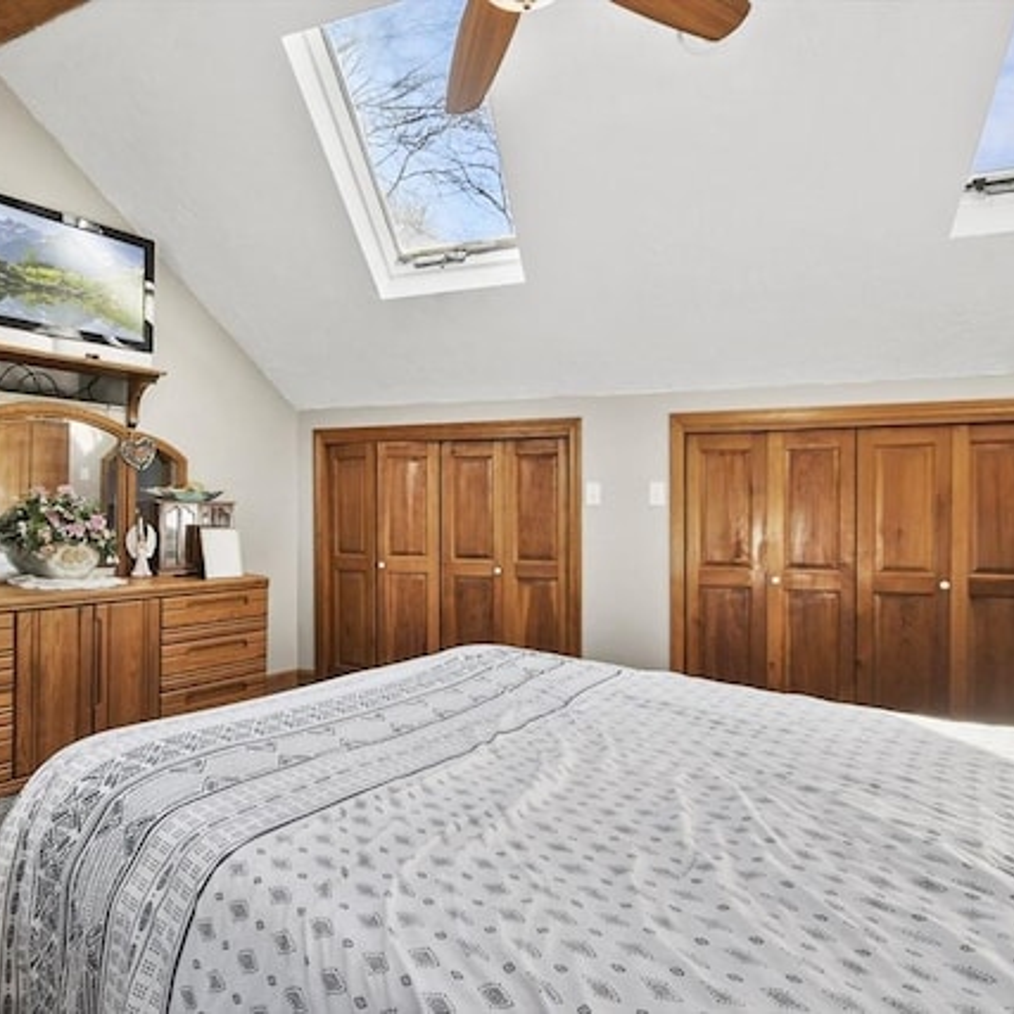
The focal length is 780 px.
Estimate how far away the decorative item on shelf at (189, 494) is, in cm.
400.4
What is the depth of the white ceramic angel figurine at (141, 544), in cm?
387.7
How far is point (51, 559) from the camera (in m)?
3.289
